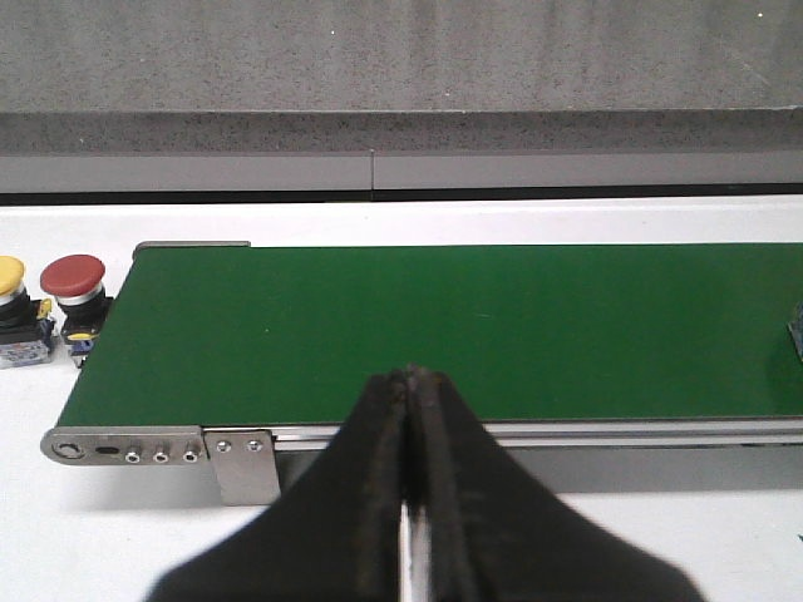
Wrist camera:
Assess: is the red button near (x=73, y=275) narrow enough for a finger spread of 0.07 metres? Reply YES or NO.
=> YES
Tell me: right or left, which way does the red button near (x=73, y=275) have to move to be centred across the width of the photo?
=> right
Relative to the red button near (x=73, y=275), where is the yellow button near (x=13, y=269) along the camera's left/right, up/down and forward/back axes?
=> left: 0.042 metres, up: 0.004 metres, forward: 0.005 metres
